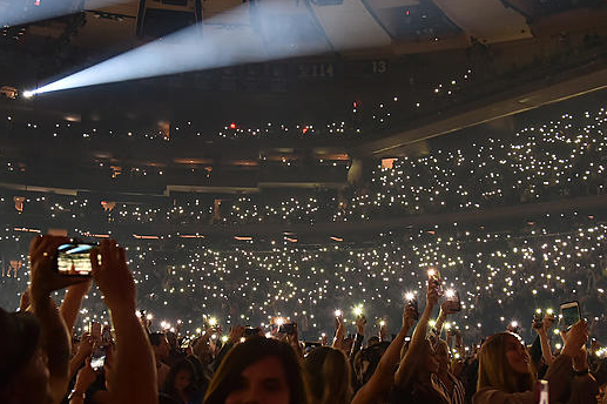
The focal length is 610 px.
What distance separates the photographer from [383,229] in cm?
2754

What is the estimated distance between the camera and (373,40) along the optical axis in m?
28.2

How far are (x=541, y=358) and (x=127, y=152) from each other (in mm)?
26706

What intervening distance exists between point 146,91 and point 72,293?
30314 mm

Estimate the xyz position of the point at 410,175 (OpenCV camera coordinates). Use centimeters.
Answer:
(477, -116, 2832)

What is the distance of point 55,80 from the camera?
93.1 feet

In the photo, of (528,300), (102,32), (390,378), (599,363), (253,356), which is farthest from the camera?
(102,32)

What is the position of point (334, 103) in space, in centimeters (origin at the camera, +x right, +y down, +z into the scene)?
(146, -493, 3144)

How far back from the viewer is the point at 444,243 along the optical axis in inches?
1044

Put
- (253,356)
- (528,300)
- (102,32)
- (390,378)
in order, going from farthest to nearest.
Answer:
(102,32), (528,300), (390,378), (253,356)

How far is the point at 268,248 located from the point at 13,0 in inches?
642

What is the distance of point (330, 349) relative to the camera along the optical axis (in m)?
3.96

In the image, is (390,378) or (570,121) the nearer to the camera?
(390,378)

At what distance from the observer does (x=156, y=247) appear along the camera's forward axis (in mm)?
31774

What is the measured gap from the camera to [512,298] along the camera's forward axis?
2327cm

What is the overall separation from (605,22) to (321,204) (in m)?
14.5

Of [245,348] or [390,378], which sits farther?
[390,378]

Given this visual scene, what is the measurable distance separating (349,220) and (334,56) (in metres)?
7.96

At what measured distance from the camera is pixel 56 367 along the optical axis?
2.37 metres

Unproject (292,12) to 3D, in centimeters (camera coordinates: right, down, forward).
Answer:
(-53, -810, 2663)

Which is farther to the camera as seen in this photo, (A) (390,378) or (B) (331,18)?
(B) (331,18)

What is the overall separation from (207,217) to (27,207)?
9071mm

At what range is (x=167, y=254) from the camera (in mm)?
32203
